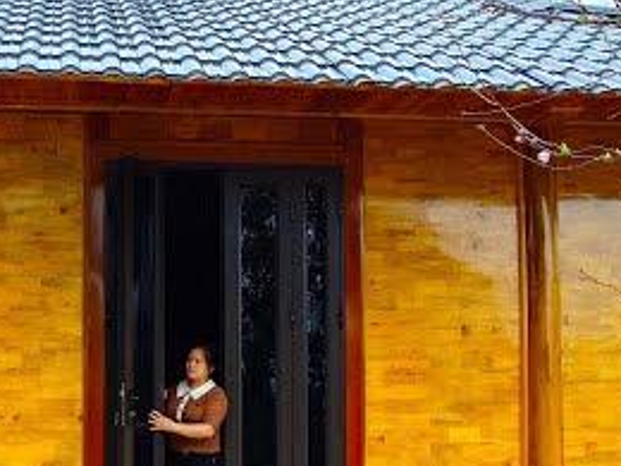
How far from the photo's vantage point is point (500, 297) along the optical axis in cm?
613

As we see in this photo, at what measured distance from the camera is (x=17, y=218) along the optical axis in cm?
539

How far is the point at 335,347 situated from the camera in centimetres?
578

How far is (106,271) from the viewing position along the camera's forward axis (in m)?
5.44

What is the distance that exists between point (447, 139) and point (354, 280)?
1109 mm

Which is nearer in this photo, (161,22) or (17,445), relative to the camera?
(17,445)

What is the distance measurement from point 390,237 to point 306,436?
1.38 meters

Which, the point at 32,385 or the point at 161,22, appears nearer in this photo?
the point at 32,385

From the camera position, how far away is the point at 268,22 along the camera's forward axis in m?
6.65

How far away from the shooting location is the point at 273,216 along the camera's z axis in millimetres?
5793

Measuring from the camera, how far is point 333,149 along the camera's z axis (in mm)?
5916

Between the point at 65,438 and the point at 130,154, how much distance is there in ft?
5.89

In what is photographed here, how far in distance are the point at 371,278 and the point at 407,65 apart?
130cm

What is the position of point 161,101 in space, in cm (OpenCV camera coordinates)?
(-90, -79, 548)

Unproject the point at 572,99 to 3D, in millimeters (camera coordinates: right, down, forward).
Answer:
(1539, -787, 5993)

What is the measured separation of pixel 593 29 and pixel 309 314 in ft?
10.8

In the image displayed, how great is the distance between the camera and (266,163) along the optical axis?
577 cm

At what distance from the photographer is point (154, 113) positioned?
5.68 metres

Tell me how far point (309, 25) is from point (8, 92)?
7.74ft

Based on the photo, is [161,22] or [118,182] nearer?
[118,182]

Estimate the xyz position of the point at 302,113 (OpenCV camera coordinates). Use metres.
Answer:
(-0.07, -0.73, 5.75)
